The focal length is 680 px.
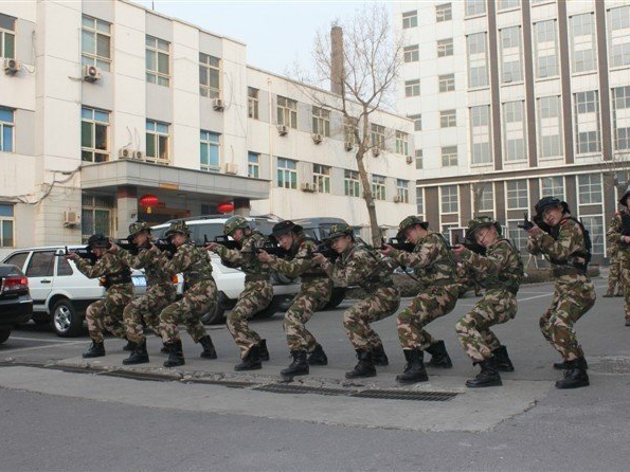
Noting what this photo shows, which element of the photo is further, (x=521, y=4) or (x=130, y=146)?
(x=521, y=4)

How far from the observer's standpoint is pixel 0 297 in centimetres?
1003

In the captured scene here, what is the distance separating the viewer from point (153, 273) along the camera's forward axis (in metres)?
8.74

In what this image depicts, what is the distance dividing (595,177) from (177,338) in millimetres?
47157

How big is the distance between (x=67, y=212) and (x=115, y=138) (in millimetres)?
3511

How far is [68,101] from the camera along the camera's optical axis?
2394 centimetres

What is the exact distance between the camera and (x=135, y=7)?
2653 cm

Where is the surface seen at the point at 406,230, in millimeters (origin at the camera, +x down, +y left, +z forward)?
(-60, -935, 7015)

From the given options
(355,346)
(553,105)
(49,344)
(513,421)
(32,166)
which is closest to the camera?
(513,421)

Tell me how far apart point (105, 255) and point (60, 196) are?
16168mm

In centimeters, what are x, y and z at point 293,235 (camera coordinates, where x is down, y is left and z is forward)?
(-1, 25, 791)

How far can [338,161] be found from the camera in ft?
125

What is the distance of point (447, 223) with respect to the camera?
181ft

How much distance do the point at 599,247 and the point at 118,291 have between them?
152 feet

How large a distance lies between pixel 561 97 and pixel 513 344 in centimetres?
4664

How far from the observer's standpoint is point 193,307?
8.27 meters

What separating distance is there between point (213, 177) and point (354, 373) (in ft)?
68.6

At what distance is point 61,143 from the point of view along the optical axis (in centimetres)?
2375

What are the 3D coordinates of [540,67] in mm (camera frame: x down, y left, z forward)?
(-12872, -17189, 52153)

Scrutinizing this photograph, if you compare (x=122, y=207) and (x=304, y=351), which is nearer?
(x=304, y=351)

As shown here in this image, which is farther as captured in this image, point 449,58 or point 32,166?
point 449,58

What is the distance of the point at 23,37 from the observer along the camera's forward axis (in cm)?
2301

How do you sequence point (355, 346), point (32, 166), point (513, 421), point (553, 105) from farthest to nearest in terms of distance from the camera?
point (553, 105) → point (32, 166) → point (355, 346) → point (513, 421)
